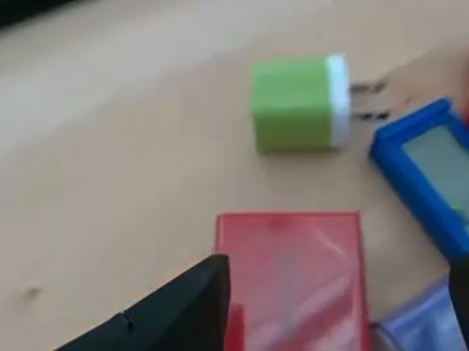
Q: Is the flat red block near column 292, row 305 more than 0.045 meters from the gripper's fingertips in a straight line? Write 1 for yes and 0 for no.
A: 0
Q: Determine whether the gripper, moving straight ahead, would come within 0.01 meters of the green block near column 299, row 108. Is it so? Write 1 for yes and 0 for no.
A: 0
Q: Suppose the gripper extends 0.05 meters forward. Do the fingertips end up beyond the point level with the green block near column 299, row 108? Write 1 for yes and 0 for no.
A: 0
